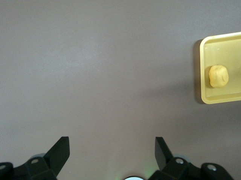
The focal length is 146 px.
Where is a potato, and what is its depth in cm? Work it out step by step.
Pixel: (219, 76)
Endpoints: (217, 64), (220, 87)
Span in the image = sqrt((220 - 217)**2 + (87 - 64)**2) = 23 px
Real span ~ 8.8 cm
Depth = focal length * real span / span in the image = 146 * 8.8 / 23 = 55.9 cm
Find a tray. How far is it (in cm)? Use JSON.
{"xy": [220, 99], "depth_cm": 59.0}
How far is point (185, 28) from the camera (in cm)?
55.0
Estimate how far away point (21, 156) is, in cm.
68.4
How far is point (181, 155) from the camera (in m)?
0.629
